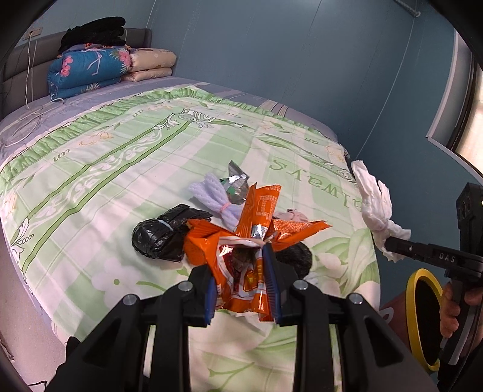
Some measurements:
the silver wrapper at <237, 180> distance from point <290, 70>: 152.5 centimetres
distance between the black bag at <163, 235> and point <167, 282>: 6.2 centimetres
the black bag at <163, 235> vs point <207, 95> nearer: the black bag at <163, 235>
